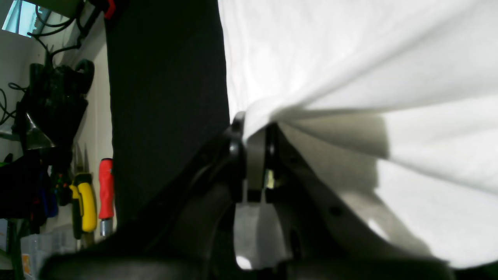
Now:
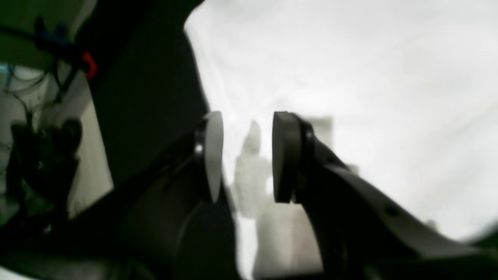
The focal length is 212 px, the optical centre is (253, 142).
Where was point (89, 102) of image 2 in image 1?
[103, 44]
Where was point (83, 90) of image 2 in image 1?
[100, 33]
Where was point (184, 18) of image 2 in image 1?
out of view
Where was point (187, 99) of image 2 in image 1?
[197, 25]
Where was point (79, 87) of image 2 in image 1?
[97, 31]
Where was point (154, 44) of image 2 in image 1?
out of view
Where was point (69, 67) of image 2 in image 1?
[91, 10]
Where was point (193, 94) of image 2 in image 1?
[204, 18]
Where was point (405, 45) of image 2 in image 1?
out of view
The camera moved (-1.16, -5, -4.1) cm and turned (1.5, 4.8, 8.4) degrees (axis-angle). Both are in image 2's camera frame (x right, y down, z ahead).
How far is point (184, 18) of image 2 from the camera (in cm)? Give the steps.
Match in image 1: out of view, so can't triangulate
Depth by eye ≈ 25.2 cm
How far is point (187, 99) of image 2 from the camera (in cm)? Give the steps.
Match in image 1: (197, 25)
Lens distortion: small
Corrected for the turn = (197, 25) rotated by (-1.5, -4.8, -8.4) degrees = (162, 40)
Shift in y = 40 - 99 = -59 px
Pixels from centre = 40 - 142 = -102 px
Depth = (focal length · move down - pixels from centre · move ahead) / shift = (212 · (-5) - (-102) · (-4.1)) / (-59) = (-1060 - 418.2) / (-59) = -1478.2 / (-59) = 25.1 cm
